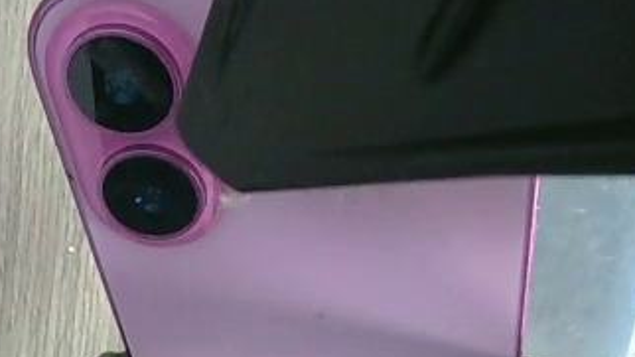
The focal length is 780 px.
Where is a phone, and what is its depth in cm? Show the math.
Pixel: (330, 312)
Edge pixels: (119, 326), (540, 185)
Apparent span = sqrt((540 - 119)**2 + (326 - 185)**2) = 444 px
Real span ~ 7.3 cm
Distance from the camera = focal length * real span / apparent span = 780 * 7.3 / 444 = 12.8 cm
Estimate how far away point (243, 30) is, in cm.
8.7
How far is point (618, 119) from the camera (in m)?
0.06
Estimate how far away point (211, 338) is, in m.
0.13
